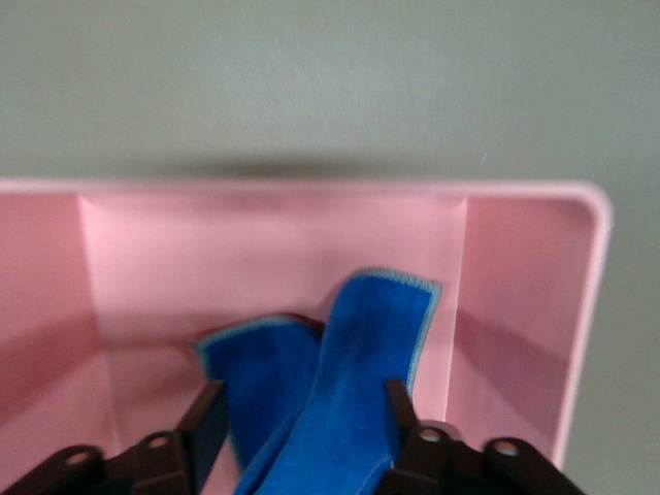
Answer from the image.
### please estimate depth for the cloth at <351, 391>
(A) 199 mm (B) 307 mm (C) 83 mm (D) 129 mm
A

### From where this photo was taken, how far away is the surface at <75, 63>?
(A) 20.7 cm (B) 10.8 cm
A

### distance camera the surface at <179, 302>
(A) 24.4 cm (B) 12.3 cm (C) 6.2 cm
A

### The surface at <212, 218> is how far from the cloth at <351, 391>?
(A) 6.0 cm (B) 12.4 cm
B

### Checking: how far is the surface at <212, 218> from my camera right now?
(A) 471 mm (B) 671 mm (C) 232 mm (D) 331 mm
C

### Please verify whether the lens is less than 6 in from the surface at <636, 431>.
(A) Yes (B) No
B

